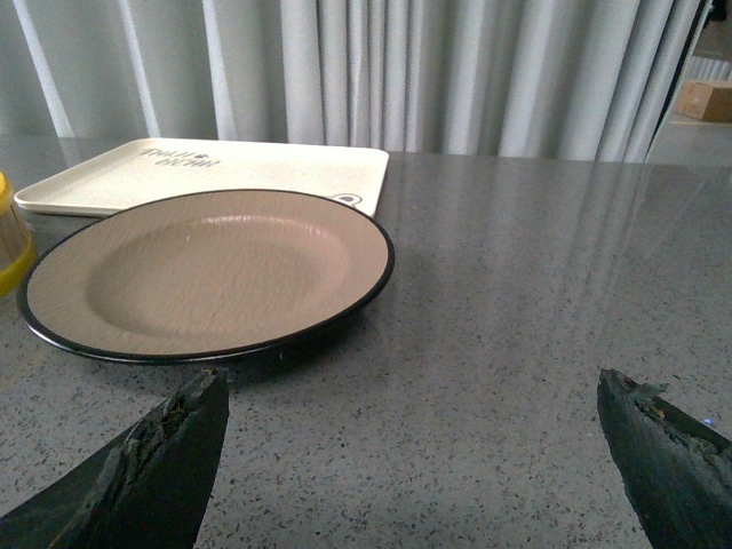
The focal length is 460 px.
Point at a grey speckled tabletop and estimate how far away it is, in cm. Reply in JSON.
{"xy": [515, 297], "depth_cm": 34.6}
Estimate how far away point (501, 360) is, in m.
0.281
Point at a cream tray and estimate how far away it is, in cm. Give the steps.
Pixel: (297, 172)
Endpoints: (50, 176), (383, 176)
Apparent span = 383 − 50 = 333 px
Real span ≈ 40.0 cm
Distance = focal length × real span ÷ apparent span = 460 × 40.0 ÷ 333 = 55.3 cm
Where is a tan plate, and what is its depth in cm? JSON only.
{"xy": [189, 269], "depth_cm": 33.1}
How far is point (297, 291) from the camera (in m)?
0.310
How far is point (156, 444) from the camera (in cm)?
7.3
